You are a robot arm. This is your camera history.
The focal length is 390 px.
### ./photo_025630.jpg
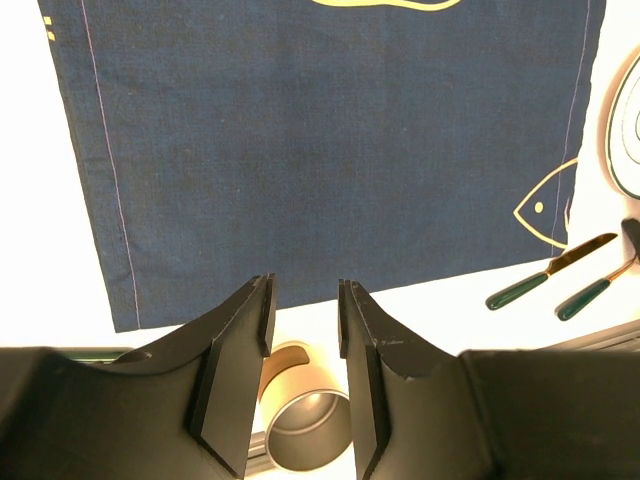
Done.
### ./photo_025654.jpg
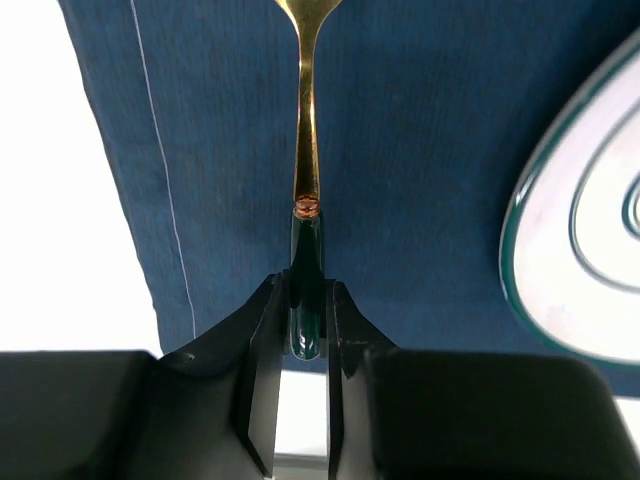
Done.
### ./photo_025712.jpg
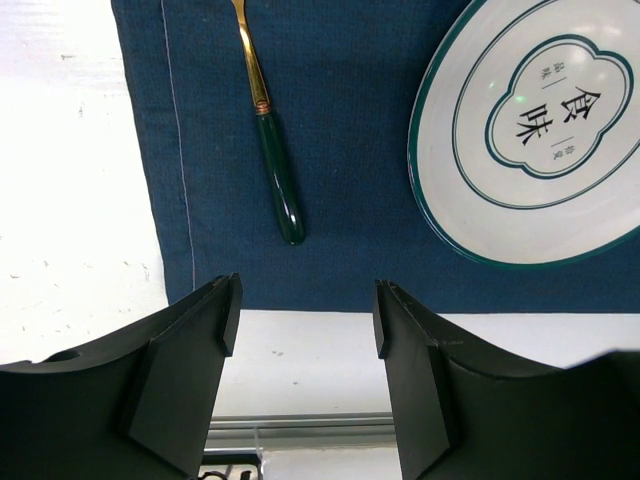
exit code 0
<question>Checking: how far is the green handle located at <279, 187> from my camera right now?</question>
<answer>Around 227 millimeters</answer>
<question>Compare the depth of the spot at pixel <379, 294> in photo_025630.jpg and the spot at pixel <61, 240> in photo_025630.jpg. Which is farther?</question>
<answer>The spot at pixel <379, 294> in photo_025630.jpg</answer>
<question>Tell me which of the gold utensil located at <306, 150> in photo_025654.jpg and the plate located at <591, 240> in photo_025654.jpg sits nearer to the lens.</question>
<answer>The gold utensil</answer>
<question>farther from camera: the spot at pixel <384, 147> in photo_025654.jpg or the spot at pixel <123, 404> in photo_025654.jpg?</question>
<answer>The spot at pixel <384, 147> in photo_025654.jpg</answer>
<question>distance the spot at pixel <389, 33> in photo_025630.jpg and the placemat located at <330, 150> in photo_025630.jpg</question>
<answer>Around 103 millimeters</answer>
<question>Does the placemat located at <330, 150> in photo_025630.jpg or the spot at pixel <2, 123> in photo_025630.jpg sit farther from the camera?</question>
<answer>The placemat located at <330, 150> in photo_025630.jpg</answer>
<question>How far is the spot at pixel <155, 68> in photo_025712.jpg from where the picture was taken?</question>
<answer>Around 194 millimeters</answer>
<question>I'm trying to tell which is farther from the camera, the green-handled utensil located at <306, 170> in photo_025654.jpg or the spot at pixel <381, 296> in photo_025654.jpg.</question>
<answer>The spot at pixel <381, 296> in photo_025654.jpg</answer>
